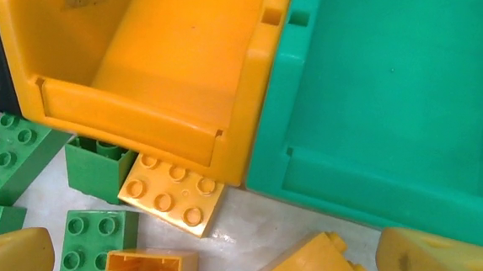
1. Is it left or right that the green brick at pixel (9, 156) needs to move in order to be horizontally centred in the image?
Right
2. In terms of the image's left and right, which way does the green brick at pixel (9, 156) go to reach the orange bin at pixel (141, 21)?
Right
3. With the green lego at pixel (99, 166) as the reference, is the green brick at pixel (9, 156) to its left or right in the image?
Left
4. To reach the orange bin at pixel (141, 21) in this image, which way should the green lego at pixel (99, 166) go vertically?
Up
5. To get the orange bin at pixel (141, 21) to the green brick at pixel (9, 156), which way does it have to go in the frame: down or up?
Down
